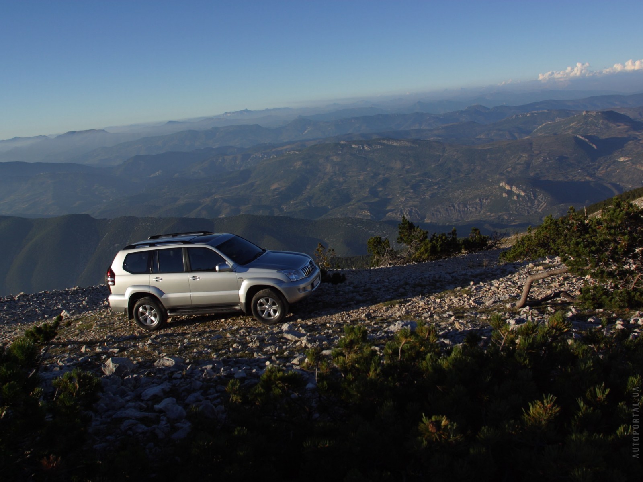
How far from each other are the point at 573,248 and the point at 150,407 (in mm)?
8017

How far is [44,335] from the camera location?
4.38 m

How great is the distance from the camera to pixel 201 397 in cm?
487

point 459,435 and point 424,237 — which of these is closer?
point 459,435

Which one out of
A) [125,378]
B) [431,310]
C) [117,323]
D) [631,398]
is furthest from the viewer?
[117,323]

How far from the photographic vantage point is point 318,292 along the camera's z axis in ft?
36.6

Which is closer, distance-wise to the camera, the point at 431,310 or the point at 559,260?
the point at 431,310

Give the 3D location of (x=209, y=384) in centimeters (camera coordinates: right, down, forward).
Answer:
(-159, 203, 534)

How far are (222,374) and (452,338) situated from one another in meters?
3.82

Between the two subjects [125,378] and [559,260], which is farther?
[559,260]

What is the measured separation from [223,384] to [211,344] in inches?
91.5

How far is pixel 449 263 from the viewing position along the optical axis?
15.2 m

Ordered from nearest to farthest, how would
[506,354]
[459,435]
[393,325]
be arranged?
[459,435], [506,354], [393,325]

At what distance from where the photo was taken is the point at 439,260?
634 inches

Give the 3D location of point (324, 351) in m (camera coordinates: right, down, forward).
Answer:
(0.04, 1.85, 6.29)

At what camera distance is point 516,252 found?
621 inches

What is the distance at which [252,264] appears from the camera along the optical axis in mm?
9172

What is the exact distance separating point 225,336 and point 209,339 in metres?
0.32

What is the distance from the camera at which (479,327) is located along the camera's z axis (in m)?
6.83

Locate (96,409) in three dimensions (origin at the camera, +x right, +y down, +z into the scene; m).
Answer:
(-2.60, 1.95, 4.35)

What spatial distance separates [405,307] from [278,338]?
3254 mm

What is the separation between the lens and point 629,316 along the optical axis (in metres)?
6.69

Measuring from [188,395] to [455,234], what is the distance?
22672mm
